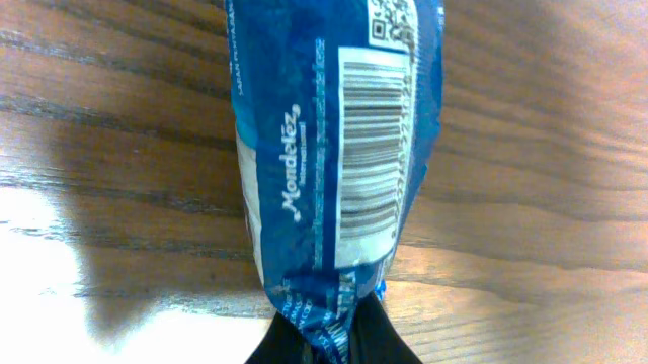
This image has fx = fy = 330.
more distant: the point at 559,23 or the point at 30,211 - The point at 559,23
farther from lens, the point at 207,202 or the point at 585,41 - The point at 585,41
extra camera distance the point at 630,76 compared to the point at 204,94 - 6.9cm
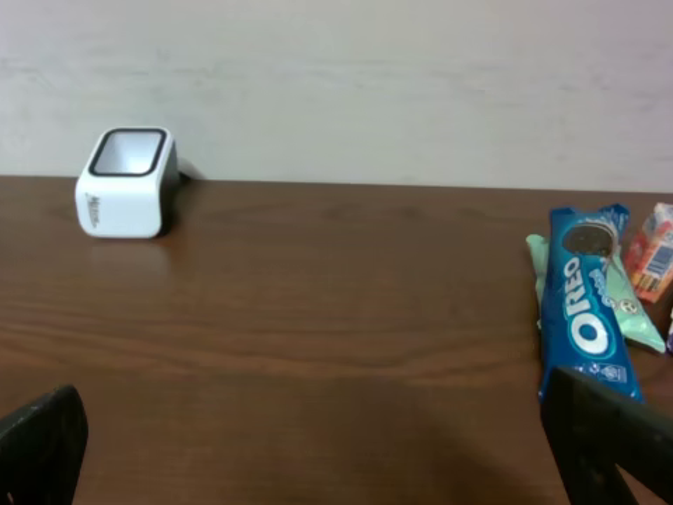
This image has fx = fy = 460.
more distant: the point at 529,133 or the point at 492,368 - The point at 529,133
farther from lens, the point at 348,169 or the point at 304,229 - The point at 348,169
